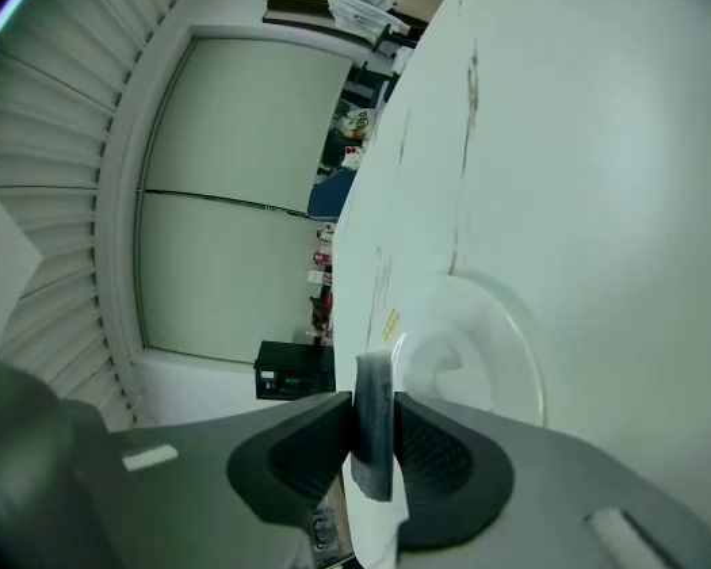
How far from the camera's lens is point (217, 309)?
2118 mm

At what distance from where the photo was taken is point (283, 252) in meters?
2.152

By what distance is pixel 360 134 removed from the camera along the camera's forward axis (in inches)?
75.67

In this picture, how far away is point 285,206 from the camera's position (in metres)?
2.003

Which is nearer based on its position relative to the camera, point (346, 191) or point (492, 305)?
point (492, 305)

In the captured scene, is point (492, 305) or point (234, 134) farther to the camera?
point (234, 134)

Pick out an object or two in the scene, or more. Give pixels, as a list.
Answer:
- plate [515,347]

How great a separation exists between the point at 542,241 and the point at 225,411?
3.391 m

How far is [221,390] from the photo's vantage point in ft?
7.236

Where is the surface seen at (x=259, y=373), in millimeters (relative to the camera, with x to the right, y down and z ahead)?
(-849, 758, 1625)

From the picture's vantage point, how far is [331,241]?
2.019 m

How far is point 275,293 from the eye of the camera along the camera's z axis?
2239 millimetres

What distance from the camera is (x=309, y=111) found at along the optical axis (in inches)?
68.63

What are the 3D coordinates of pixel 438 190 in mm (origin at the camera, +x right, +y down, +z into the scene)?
(70, -83, 160)

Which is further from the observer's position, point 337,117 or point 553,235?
point 337,117

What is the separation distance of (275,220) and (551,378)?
7.546ft

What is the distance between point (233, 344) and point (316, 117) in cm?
268.1

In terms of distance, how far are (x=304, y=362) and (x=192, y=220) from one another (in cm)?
184.2
